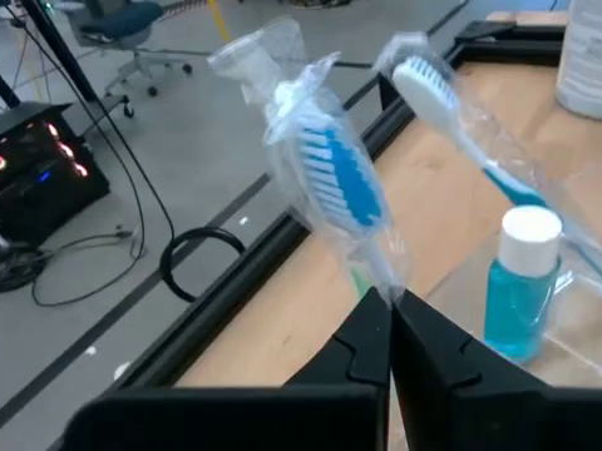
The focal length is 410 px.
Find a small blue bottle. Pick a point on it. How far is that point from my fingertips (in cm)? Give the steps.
Where the fingertips would meet: at (385, 300), depth: about 11.0 cm
Small blue bottle: at (524, 268), depth: about 16.7 cm
Ahead = object depth - fingertip depth = 16.7 - 11.0 = 5.7 cm
Right of the fingertips: about 6.3 cm
Down from the fingertips: about -0.3 cm
Total distance = sqrt(ahead^2 + right^2 + down^2) = sqrt(5.7^2 + 6.3^2 + (-0.3)^2) = 8.5 cm
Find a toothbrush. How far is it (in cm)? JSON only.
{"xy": [422, 85], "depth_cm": 15.2}
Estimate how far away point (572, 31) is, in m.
0.350
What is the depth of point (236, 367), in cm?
24.9
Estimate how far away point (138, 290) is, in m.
1.554
